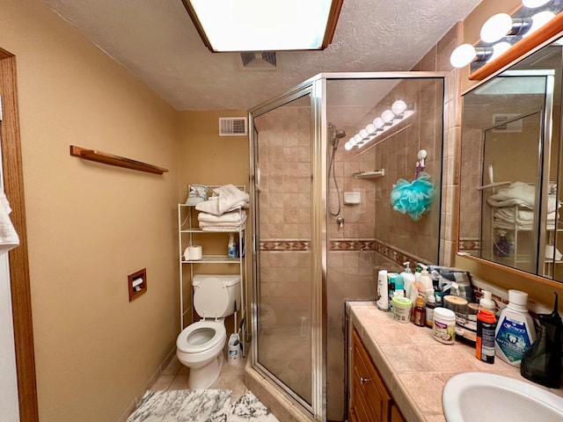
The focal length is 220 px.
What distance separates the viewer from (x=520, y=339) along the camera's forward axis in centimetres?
71

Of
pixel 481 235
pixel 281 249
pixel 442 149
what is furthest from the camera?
pixel 281 249

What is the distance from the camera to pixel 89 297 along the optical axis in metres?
1.18

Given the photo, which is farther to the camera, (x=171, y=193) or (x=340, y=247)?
(x=171, y=193)

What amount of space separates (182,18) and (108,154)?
0.82 m

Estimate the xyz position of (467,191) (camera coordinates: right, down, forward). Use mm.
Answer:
(878, -93, 1017)

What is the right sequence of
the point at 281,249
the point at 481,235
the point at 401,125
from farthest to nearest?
the point at 281,249 > the point at 401,125 > the point at 481,235

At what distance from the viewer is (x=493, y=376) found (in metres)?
0.66

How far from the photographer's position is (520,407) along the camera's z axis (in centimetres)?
60

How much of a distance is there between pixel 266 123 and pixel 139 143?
97 cm

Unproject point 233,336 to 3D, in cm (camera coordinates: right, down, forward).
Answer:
(-44, 114, 196)

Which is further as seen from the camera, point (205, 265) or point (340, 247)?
point (205, 265)

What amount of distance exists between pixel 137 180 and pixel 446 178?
197cm

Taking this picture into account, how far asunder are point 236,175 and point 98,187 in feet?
3.60

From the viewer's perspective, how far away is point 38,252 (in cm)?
94

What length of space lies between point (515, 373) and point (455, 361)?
16 centimetres

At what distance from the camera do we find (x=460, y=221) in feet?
3.43

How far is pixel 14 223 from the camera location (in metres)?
0.85

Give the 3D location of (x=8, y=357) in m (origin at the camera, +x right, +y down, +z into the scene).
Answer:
(-1.06, 0.57, 0.84)

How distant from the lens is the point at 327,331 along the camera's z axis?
1.28 meters

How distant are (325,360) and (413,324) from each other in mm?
596

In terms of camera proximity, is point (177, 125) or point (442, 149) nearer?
point (442, 149)

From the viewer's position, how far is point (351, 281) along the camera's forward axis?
4.60ft
